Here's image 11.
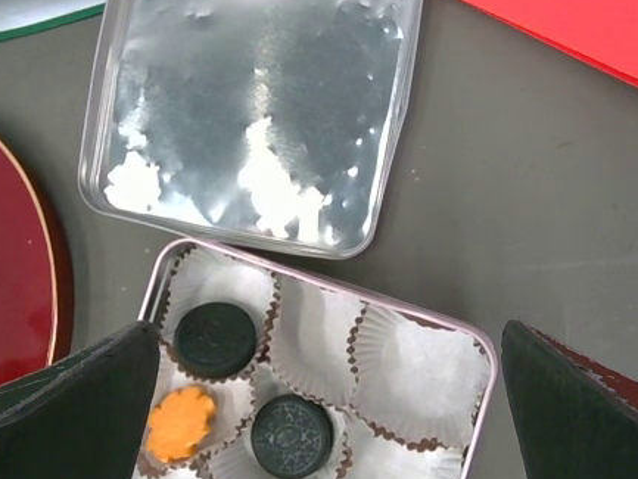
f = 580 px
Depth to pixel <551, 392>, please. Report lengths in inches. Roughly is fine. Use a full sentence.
The estimated depth of pixel <551, 392> from the camera is 4 in.
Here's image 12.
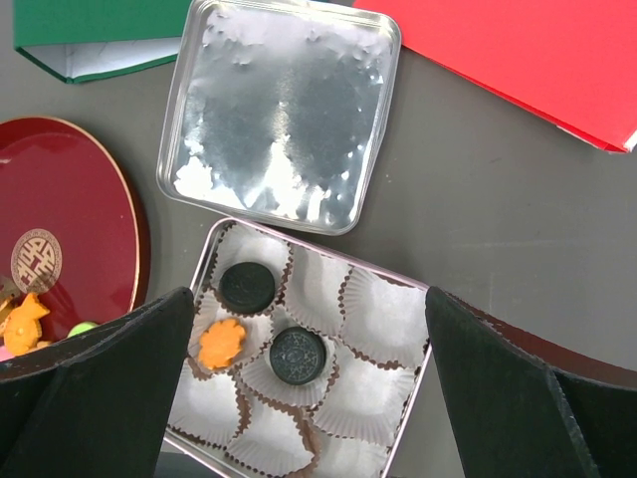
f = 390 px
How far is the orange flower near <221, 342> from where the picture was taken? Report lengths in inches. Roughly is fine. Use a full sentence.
The orange flower near <221, 342> is at a depth of 13 in.
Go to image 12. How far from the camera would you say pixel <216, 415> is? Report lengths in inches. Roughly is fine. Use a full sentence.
The camera's distance to pixel <216, 415> comes out to 12 in.
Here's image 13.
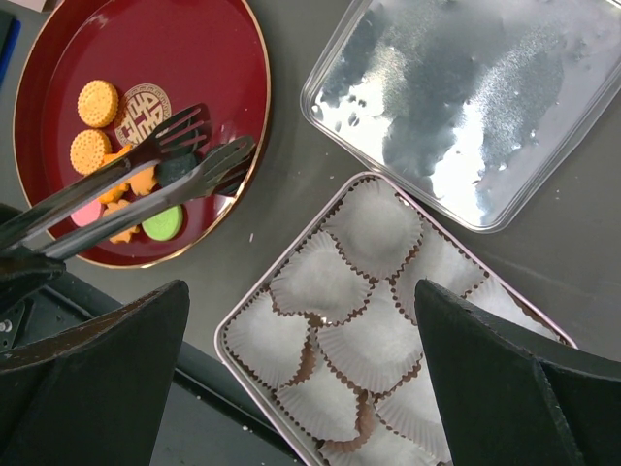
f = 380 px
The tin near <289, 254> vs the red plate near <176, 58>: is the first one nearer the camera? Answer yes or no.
Yes.
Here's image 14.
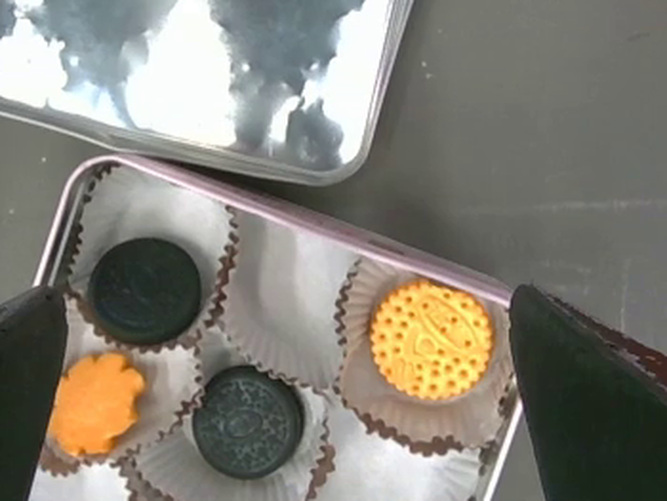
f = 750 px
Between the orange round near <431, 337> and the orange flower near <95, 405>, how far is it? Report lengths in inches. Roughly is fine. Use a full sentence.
As the crow flies, the orange flower near <95, 405> to the orange round near <431, 337> is 6 in.
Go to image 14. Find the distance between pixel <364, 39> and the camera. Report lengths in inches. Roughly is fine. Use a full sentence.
Looking through the camera, pixel <364, 39> is about 12 in away.
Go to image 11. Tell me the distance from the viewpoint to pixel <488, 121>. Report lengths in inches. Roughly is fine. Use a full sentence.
The range from the camera to pixel <488, 121> is 13 in.
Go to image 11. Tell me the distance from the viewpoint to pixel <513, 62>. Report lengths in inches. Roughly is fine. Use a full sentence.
The photo places pixel <513, 62> at a depth of 13 in.
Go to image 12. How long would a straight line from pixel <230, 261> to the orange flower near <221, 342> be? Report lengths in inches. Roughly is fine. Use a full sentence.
The segment joining pixel <230, 261> and the orange flower near <221, 342> has a length of 3 in.
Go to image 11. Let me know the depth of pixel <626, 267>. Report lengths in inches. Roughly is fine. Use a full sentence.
Relative to the camera, pixel <626, 267> sits at a depth of 12 in.
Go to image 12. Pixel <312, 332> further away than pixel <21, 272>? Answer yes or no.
No.
